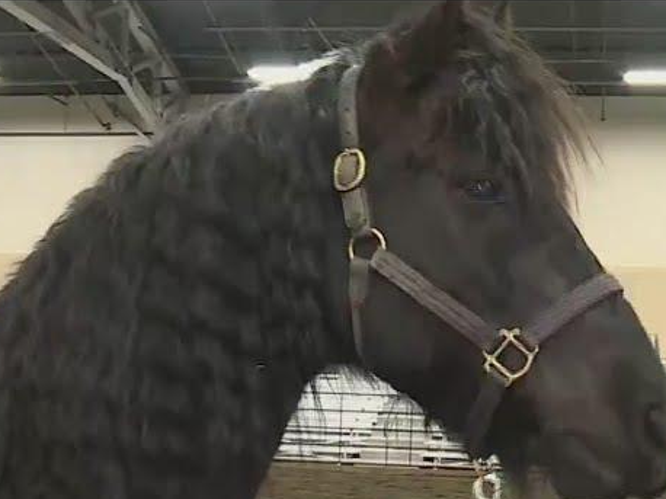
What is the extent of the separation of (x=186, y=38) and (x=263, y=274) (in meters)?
9.11

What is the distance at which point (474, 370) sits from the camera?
3.77 ft

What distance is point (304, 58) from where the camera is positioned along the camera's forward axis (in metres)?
9.23

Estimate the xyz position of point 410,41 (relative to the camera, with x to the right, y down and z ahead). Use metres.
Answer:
(0.10, -0.26, 1.17)

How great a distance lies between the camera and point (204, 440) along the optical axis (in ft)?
3.58

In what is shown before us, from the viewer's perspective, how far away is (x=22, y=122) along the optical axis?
11137mm

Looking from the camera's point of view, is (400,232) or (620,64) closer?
(400,232)

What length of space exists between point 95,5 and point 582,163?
8084 mm

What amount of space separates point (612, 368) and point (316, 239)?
1.33 feet

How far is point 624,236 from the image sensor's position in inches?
409

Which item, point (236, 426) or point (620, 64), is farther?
point (620, 64)

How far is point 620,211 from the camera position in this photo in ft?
34.2

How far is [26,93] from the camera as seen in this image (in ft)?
37.0

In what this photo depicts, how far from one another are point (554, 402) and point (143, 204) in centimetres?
57

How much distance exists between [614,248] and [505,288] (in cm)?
967

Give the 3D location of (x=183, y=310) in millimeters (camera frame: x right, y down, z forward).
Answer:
(-179, 73, 1111)

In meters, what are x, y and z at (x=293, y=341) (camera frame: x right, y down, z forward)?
(-0.05, 0.12, 1.16)

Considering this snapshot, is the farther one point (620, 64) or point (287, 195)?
point (620, 64)

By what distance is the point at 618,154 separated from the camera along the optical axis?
1057 cm

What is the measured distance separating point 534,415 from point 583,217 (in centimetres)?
931

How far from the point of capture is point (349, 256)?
1154 millimetres
